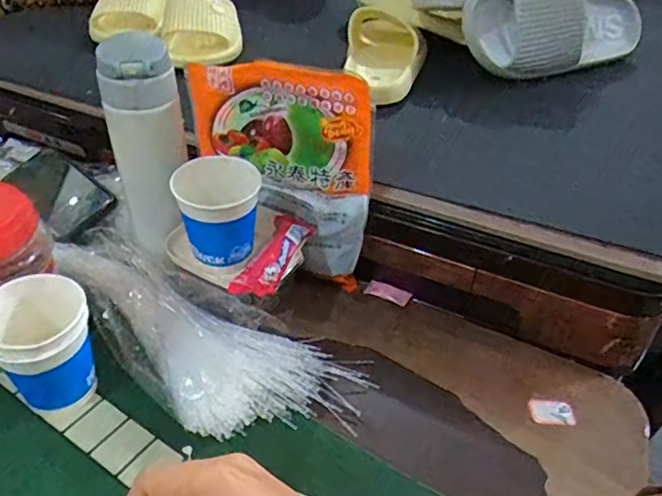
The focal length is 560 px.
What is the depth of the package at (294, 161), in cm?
52.2
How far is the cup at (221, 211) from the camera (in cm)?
47.0
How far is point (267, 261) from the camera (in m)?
0.477
